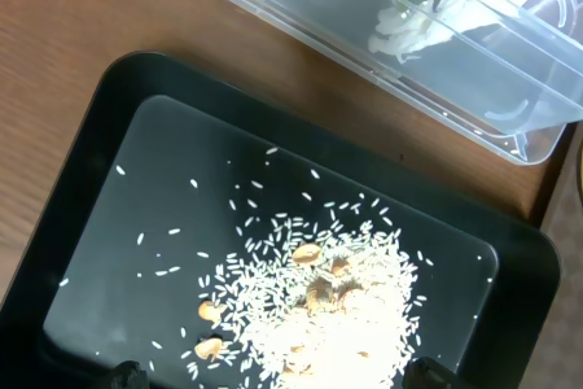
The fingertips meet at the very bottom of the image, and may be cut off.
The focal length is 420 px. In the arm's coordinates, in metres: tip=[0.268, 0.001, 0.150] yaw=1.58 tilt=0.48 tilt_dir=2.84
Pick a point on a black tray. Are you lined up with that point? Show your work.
Black tray: at (175, 127)
Going straight down, the gripper lands at: (229, 289)
Offset right in the image ≈ -0.031 m
Offset up in the image ≈ 0.093 m
Image right, in the arm's axes = (cos(yaw), sin(yaw)) = (cos(1.58), sin(1.58)) = (-0.009, 1.000)
Image up, in the arm's axes = (-sin(yaw), cos(yaw)) = (-1.000, -0.009)
Move = offset right * image right + offset up * image up = -0.031 * (-0.009, 1.000) + 0.093 * (-1.000, -0.009) = (-0.093, -0.032) m
New position = tip + move = (0.268, 0.001) + (-0.093, -0.032) = (0.175, -0.031) m
Length of the move = sqrt((-0.093)^2 + (-0.032)^2) = 0.098 m
Lined up (within 0.02 m)? 0.098 >= 0.02, so no
